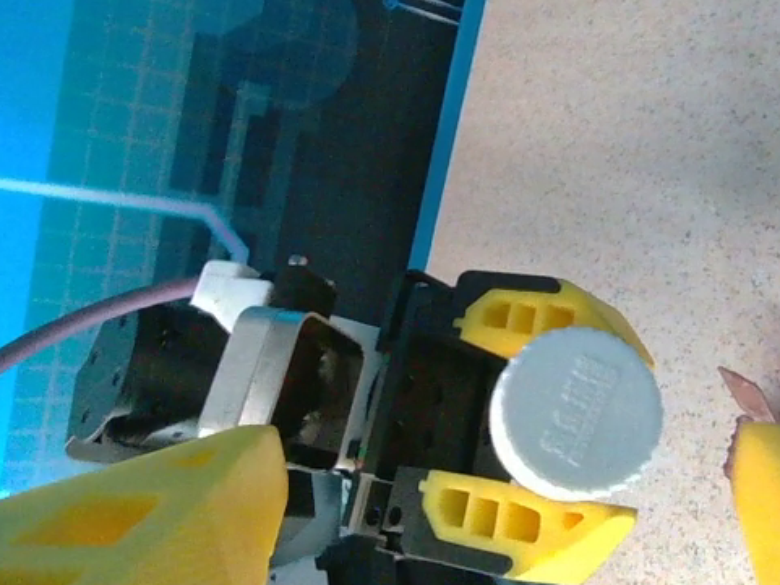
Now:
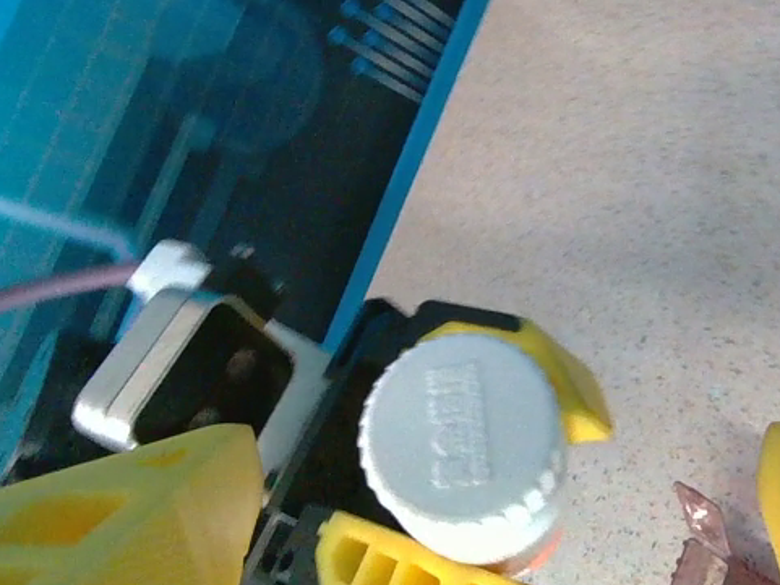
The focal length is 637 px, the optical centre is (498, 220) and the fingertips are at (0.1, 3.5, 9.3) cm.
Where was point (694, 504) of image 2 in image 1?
[738, 387]
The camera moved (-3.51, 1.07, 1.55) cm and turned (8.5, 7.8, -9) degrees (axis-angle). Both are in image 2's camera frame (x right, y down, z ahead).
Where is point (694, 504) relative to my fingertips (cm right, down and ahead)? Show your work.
Match in image 1: (738, 387)
Lens distortion: small
Without the rotation = (738, 387) rotated by (-8.5, -7.8, 9) degrees = (617, 514)
Parallax in x = 617 - 694 = -77 px
Pixels from centre = 617 - 498 = 119 px
Depth = (focal length * move right - pixels from centre * move ahead) / parallax = (637 * (-3.51) - 119 * 1.55) / (-77) = (-2235.87 - 184.45) / (-77) = -2420.32 / (-77) = 31.4 cm
Right of the camera ~ 9.8 cm
Down from the camera ~ 14.2 cm
From the fingertips = (right, down, depth) - fingertips = (9.8, 14.2, 31.4) - (0.1, 3.5, 9.3) = (9.7, 10.7, 22.1) cm
Between the fingers? no
